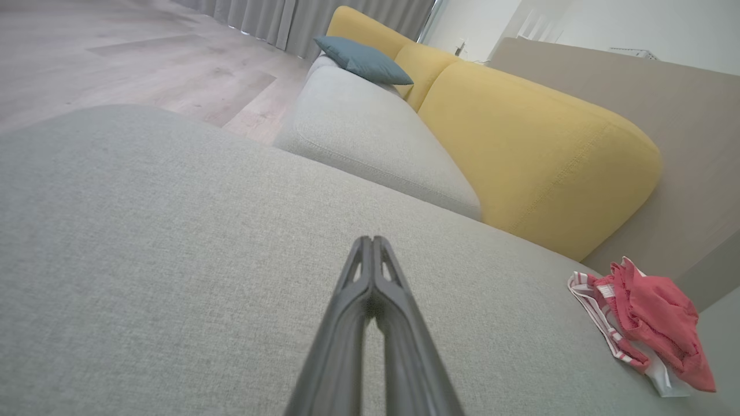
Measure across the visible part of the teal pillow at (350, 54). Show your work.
Real size ≈ 64.6 cm
Opposite edges: (315, 38), (412, 83)
Apparent size = √((412 - 315)² + (83 - 38)²) = 107 px
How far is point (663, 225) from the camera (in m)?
0.679
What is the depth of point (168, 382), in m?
0.154
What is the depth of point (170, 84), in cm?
129.3
